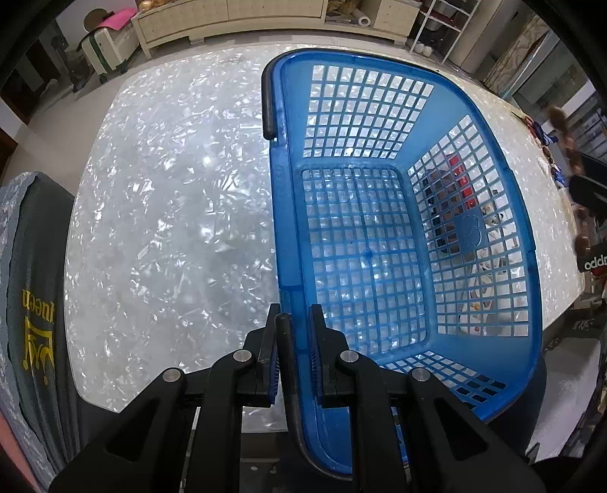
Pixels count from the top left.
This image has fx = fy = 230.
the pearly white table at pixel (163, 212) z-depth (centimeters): 23.3
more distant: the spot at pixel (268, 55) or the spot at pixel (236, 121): spot at pixel (268, 55)
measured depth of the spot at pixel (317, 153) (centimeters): 23.8
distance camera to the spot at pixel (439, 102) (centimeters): 15.6
